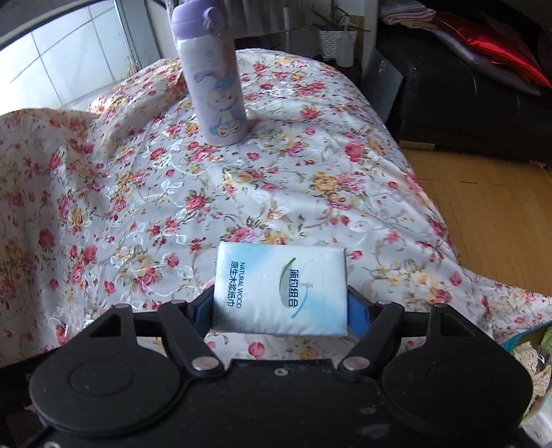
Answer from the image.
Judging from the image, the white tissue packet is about 2.6 in long.
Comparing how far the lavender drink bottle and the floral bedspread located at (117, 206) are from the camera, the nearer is the lavender drink bottle.
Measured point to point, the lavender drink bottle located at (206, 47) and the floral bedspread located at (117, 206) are 7.9 in apart.
